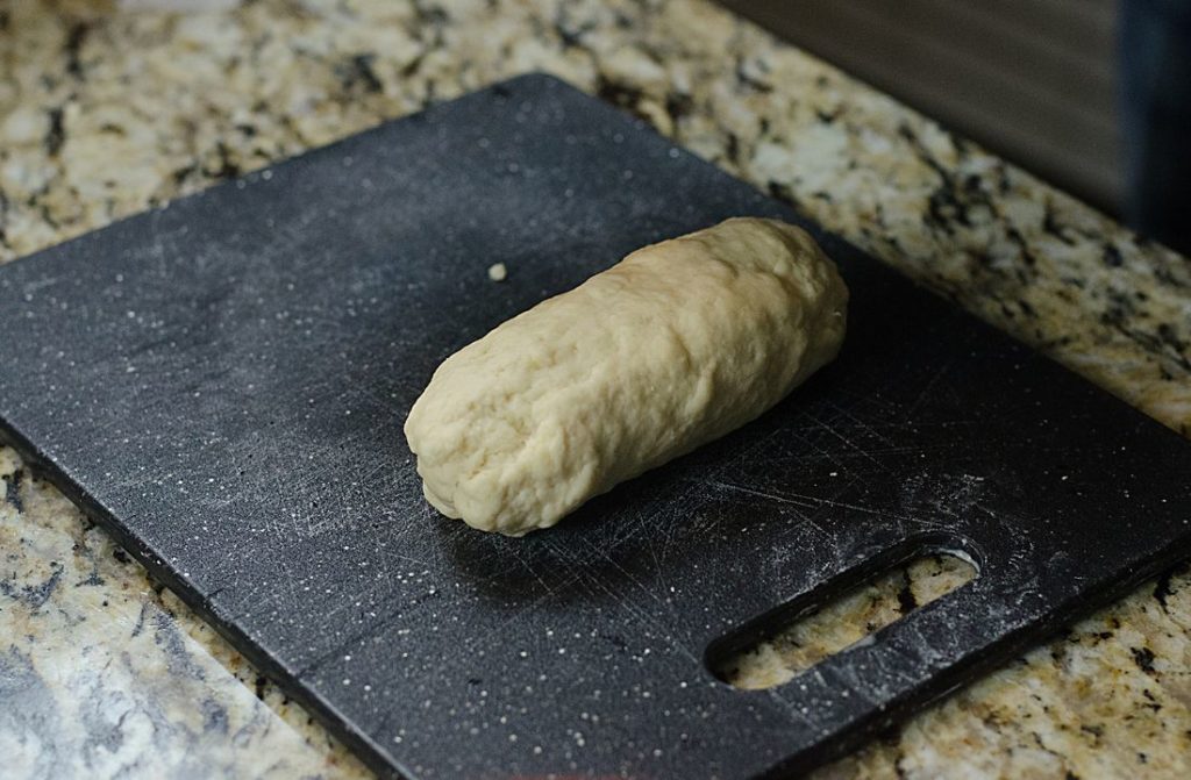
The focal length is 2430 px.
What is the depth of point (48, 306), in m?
0.88
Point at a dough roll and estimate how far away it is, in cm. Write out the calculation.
Position in the image: (627, 372)
Opposite edges: (423, 479), (834, 264)
Span in pixels = √((834 - 423)² + (479 - 264)²) = 464 px
Actual span ≈ 14.9 cm
Depth = focal length · actual span / span in pixels = 2430 · 14.9 / 464 = 78.0 cm
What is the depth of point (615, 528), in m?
0.78
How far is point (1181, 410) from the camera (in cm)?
86.2
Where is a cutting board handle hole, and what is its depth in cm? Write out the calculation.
Position in the image: (838, 616)
Opposite edges: (713, 673), (969, 553)
Span in pixels = √((969 - 713)² + (673 - 553)²) = 283 px
Actual span ≈ 8.9 cm
Depth = focal length · actual span / span in pixels = 2430 · 8.9 / 283 = 76.4 cm
